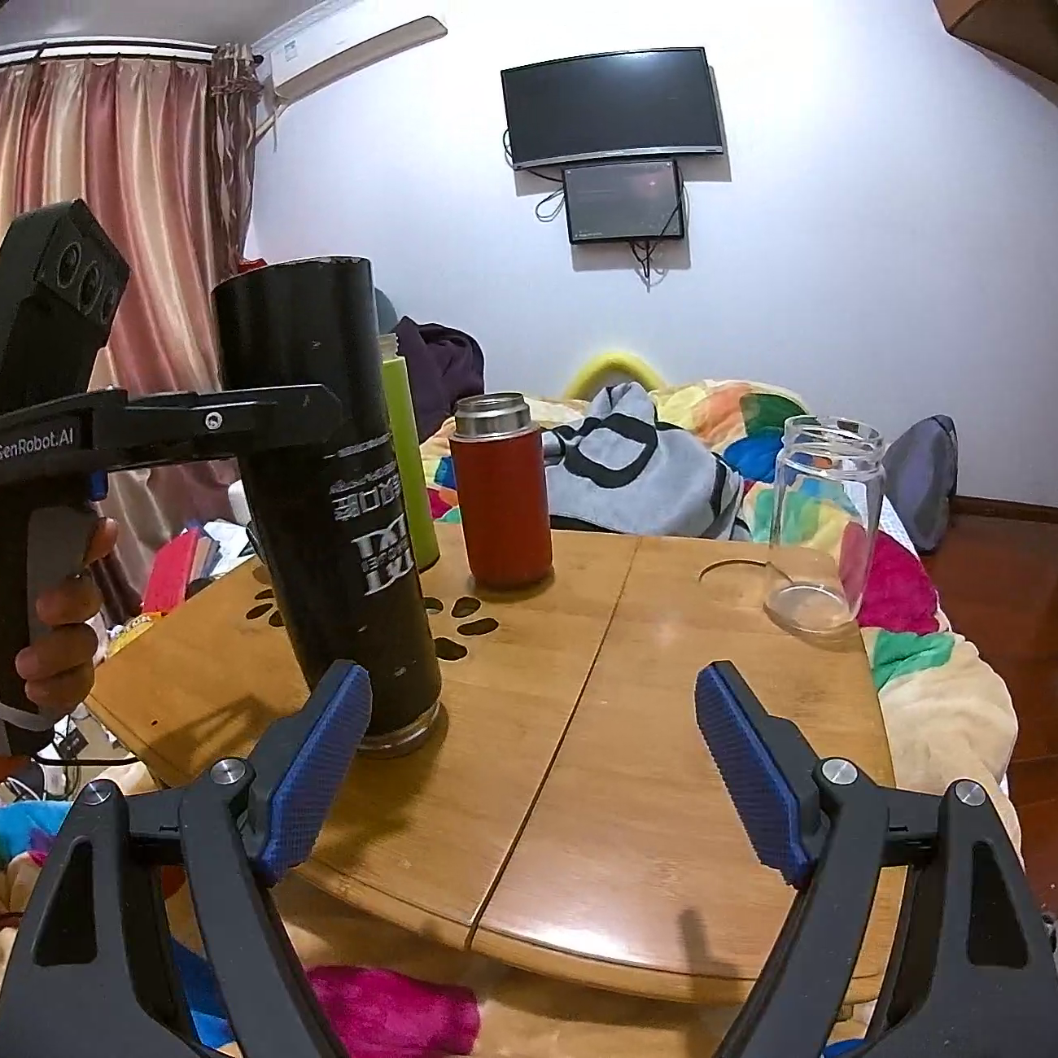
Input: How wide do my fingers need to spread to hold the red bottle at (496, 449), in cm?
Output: Looks like 5.7 cm.
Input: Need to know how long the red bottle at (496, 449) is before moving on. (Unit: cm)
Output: Roughly 12.9 cm at its longest.
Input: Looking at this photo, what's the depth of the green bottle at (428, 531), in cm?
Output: 38.2 cm.
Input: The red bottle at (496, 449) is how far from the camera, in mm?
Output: Looks like 300 mm.
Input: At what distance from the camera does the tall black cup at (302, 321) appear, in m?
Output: Roughly 0.133 m.
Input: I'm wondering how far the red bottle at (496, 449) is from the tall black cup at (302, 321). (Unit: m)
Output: I get 0.175 m.
